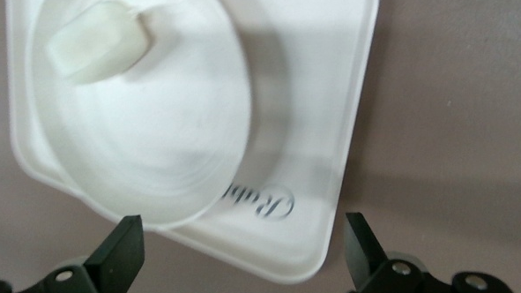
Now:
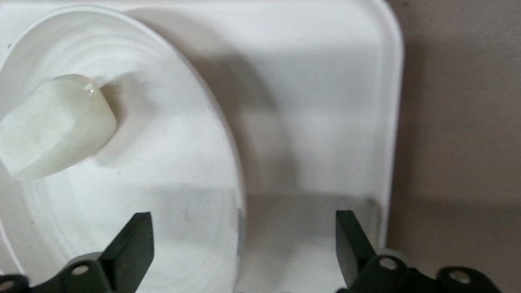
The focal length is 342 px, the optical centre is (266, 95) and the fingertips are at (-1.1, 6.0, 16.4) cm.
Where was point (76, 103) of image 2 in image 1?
[122, 23]
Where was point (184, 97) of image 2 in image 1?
[206, 29]
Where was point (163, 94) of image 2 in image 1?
[188, 25]
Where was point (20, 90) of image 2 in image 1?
[61, 13]
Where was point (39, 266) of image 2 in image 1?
[68, 162]
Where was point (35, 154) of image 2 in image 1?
[86, 61]
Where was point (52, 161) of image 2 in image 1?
[98, 68]
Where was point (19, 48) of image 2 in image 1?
out of view
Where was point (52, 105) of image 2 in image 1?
[103, 22]
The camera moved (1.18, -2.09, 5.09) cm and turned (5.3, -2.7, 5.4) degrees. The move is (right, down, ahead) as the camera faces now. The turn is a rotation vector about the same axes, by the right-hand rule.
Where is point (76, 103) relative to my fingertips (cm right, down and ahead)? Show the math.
Match in image 1: (122, 23)
Lens distortion: small
Without the rotation = (122, 23) rotated by (-5.3, 2.7, -5.4) degrees = (138, 69)
Disparity in x = 138 - 76 = 62 px
Pixels from centre = 138 - 266 = -128 px
Depth = (focal length × move right - pixels from centre × move ahead) / disparity = (342 × 1.18 - (-128) × 5.09) / 62 = (403.56 - (-651.52)) / 62 = 1055.08 / 62 = 17.0 cm
Right of the camera = (x - centre x) × depth / focal length = (76 - 266) × 17.0 / 342 = -9.4 cm
Down from the camera = (y - centre y) × depth / focal length = (103 - 95) × 17.0 / 342 = 0.4 cm
From the fingertips = (right, down, depth) - fingertips = (-9.4, 0.4, 17.0) - (-1.1, 6.0, 16.4) = (-8.3, -5.6, 0.6) cm
Between the fingers? no
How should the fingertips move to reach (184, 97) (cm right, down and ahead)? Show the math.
Match in image 1: (206, 29)
Lens distortion: small
Without the rotation = (206, 29) rotated by (-5.3, 2.7, -5.4) degrees = (219, 67)
Disparity in x = 219 - 184 = 35 px
Pixels from centre = 219 - 266 = -47 px
Depth = (focal length × move right - pixels from centre × move ahead) / disparity = (342 × 1.18 - (-47) × 5.09) / 35 = (403.56 - (-239.23)) / 35 = 642.79 / 35 = 18.4 cm
Right of the camera = (x - centre x) × depth / focal length = (184 - 266) × 18.4 / 342 = -4.4 cm
Down from the camera = (y - centre y) × depth / focal length = (97 - 95) × 18.4 / 342 = 0.1 cm
From the fingertips = (right, down, depth) - fingertips = (-4.4, 0.1, 18.4) - (-1.1, 6.0, 16.4) = (-3.3, -5.9, 2.0) cm
Between the fingers? no
